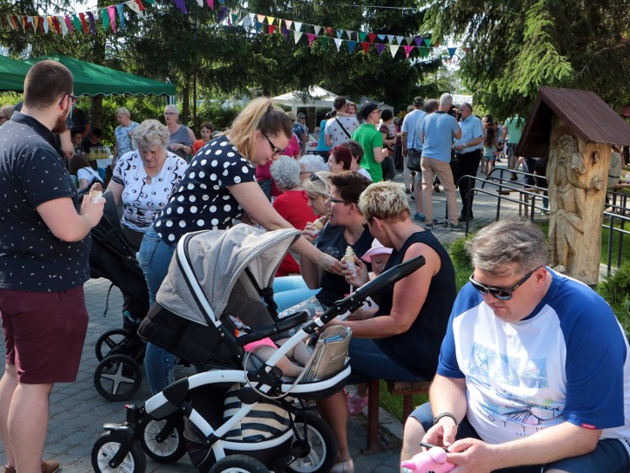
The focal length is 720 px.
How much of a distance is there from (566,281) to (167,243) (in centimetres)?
221

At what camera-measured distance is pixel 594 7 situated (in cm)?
1127

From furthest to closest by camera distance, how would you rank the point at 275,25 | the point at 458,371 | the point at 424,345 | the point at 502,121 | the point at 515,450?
the point at 275,25 > the point at 502,121 > the point at 424,345 > the point at 458,371 > the point at 515,450

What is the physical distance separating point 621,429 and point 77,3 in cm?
1872

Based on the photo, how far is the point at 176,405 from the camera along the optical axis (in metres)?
3.36

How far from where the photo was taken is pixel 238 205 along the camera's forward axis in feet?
13.2

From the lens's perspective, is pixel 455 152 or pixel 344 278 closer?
pixel 344 278

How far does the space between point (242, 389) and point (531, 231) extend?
4.82 ft

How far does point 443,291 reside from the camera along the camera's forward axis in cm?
364

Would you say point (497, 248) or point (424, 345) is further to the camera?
point (424, 345)

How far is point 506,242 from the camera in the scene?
8.22ft

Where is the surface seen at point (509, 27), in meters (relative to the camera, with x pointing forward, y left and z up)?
(11.30, -3.07, 3.29)

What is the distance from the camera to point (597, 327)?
2.46 meters

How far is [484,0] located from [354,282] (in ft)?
29.0

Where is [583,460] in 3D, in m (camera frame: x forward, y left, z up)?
(2.47, -0.92, -0.77)

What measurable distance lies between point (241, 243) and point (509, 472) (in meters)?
1.52

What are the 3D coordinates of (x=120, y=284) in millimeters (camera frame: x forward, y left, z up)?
(4757, 1292, -321)

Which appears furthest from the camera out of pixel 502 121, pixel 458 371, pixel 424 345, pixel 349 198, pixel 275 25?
pixel 275 25

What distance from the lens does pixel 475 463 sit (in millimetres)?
2447

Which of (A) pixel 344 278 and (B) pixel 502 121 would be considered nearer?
(A) pixel 344 278

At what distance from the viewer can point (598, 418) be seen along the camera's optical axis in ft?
7.95

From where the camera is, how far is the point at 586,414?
7.96ft

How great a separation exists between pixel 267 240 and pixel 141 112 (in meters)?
25.2
